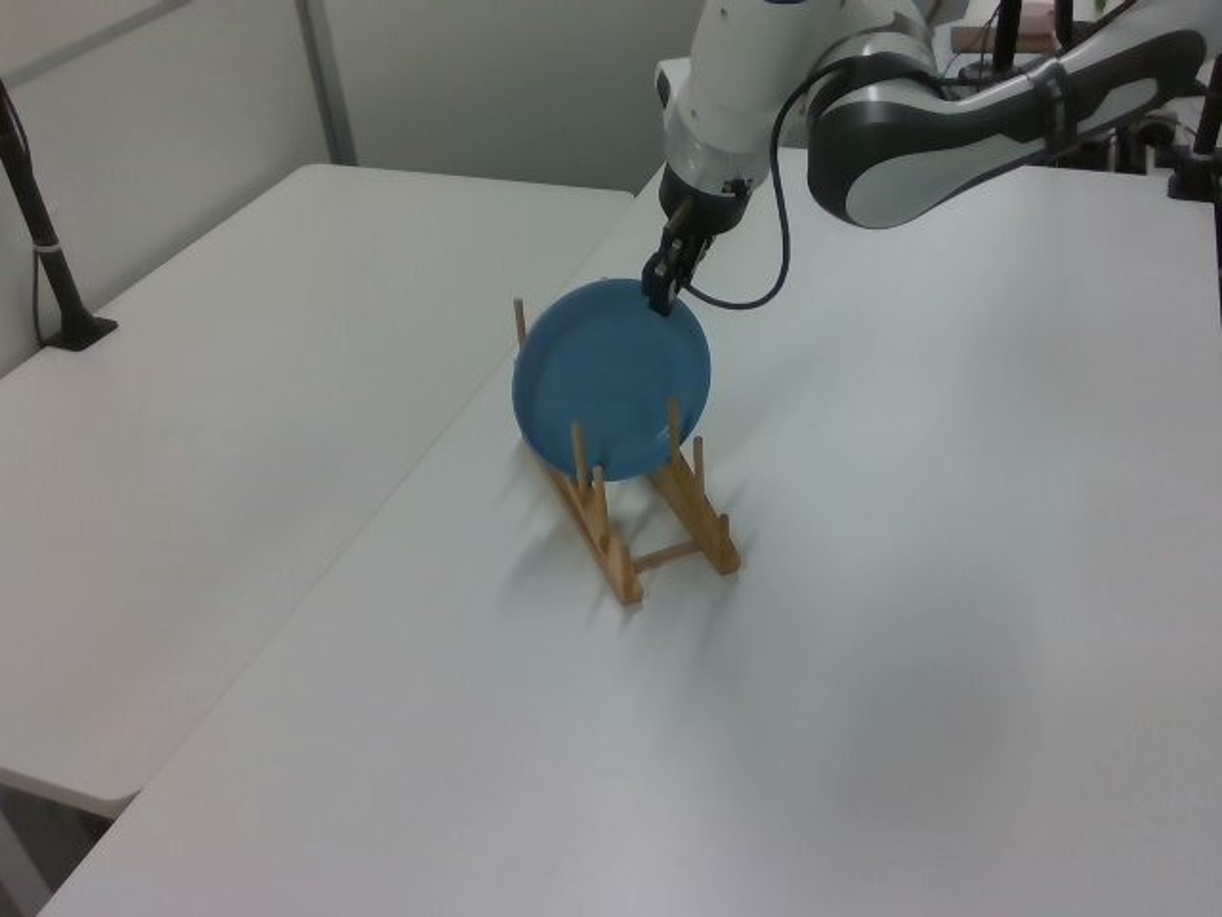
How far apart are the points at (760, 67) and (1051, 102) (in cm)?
19.1
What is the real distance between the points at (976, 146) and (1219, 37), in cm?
16.6
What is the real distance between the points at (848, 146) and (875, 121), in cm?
2.3
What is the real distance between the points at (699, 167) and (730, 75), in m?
0.091
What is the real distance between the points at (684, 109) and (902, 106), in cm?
17.0
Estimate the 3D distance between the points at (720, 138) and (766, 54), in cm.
8.3
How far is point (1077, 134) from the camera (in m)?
0.778
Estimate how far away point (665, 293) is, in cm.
99.3
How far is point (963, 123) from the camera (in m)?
0.764
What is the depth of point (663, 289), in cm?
98.7
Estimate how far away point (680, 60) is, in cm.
93.6
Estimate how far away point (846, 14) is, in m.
0.793
